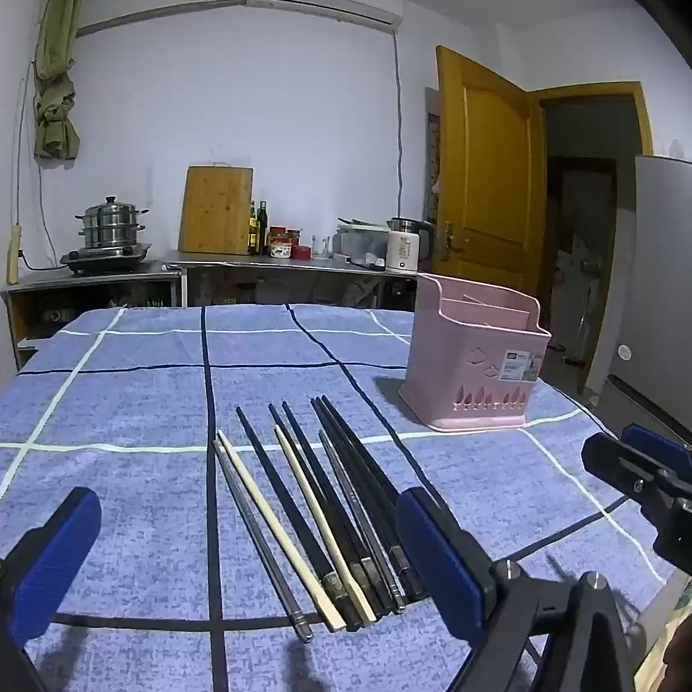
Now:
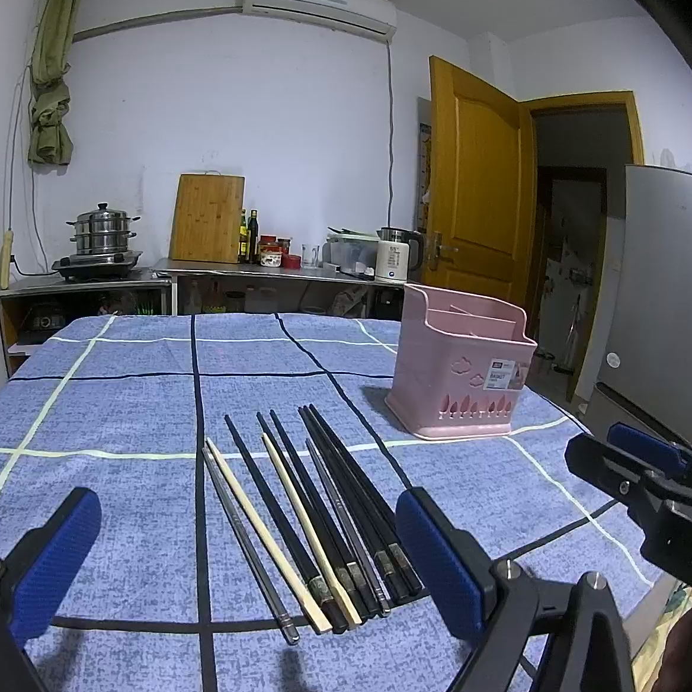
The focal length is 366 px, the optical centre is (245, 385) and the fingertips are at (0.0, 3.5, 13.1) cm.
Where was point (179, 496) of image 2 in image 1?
[191, 490]
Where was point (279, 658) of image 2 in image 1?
[292, 656]
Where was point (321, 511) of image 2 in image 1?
[335, 504]
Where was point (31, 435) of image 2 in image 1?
[39, 429]
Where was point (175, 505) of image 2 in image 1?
[186, 499]
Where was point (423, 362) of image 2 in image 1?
[437, 352]
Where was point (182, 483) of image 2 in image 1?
[193, 476]
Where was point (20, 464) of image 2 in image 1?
[28, 459]
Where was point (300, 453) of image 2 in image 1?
[313, 446]
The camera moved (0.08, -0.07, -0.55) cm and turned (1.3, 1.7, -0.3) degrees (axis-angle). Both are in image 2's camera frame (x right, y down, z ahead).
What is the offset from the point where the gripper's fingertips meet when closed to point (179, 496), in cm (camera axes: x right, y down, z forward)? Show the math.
Match in image 1: (191, 490)
Lens distortion: small
Without the rotation = (191, 490) rotated by (-1.3, -1.7, 0.3) degrees = (179, 499)
Disparity in y = 499 - 496 = 3 px, too small to triangulate
Depth ≈ 24.9 cm
Right of the camera ≈ -4.7 cm
Down from the camera ≈ 7.9 cm
Offset = (right, down, depth) - fingertips = (-4.7, 7.9, 24.9) - (0.0, 3.5, 13.1) = (-4.7, 4.4, 11.8) cm
Between the fingers? no
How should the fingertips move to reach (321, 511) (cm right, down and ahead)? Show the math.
Match in image 1: (335, 504)
Lens distortion: small
Without the rotation = (335, 504) rotated by (-1.3, -1.7, 0.3) degrees = (324, 513)
Disparity in x = 324 - 321 = 3 px, too small to triangulate
Depth ≈ 23.9 cm
Right of the camera ≈ 5.2 cm
Down from the camera ≈ 8.7 cm
Offset = (right, down, depth) - fingertips = (5.2, 8.7, 23.9) - (0.0, 3.5, 13.1) = (5.2, 5.2, 10.8) cm
Between the fingers? no
